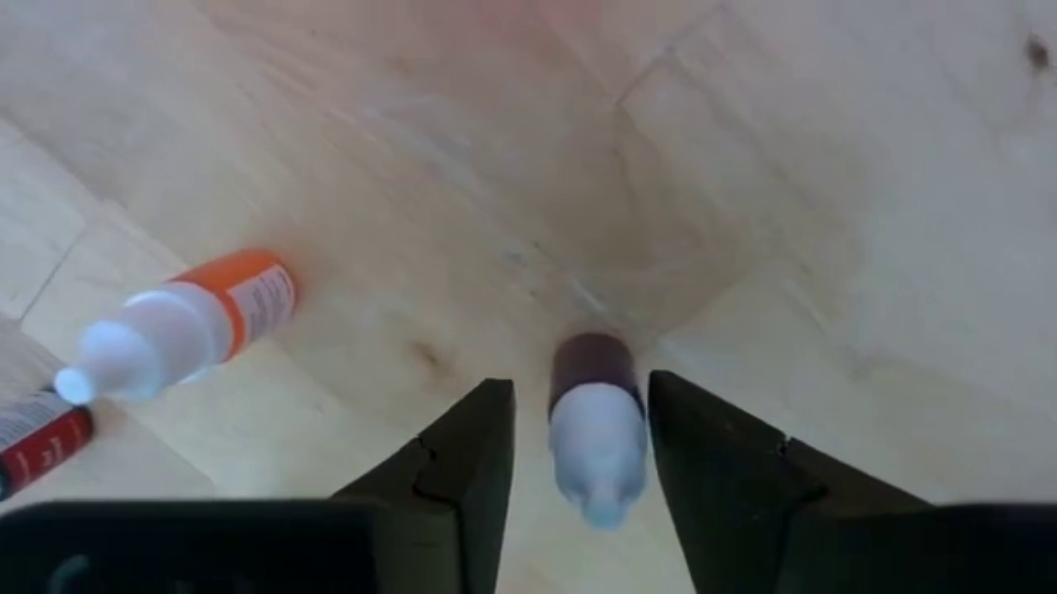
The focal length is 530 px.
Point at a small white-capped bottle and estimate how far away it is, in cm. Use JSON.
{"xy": [185, 324], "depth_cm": 9.2}
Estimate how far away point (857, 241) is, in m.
0.108
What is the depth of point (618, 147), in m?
0.107
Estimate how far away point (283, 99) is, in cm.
11.1
